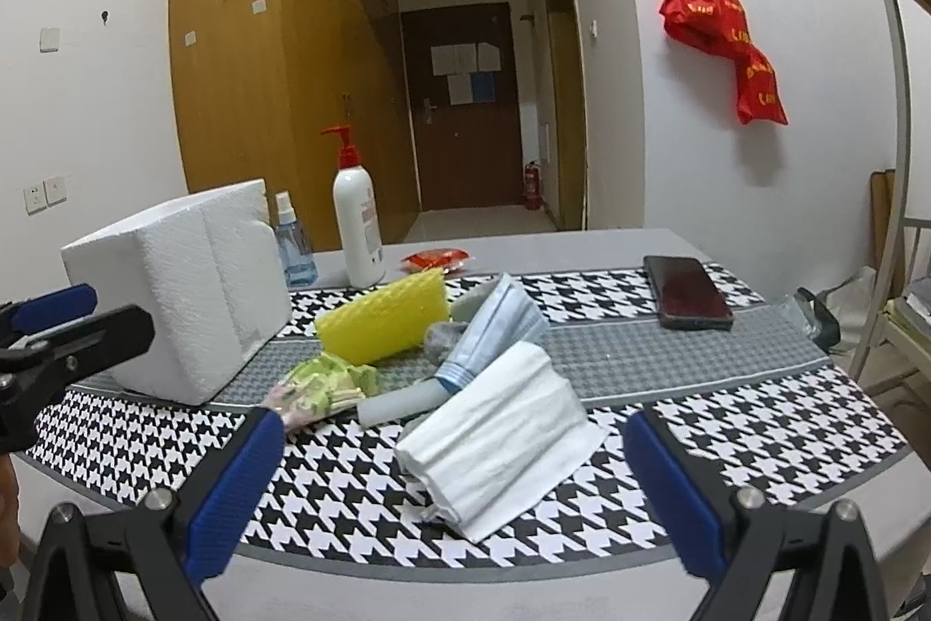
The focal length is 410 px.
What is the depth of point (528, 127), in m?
3.644
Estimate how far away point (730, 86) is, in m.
1.065
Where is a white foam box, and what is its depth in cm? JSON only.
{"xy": [199, 262], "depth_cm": 29.2}
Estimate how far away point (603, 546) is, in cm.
16.5
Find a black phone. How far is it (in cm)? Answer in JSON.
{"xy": [690, 301], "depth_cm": 35.6}
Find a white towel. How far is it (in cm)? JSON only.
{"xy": [516, 433], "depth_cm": 21.6}
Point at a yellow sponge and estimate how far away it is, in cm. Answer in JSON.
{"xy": [383, 322], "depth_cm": 31.5}
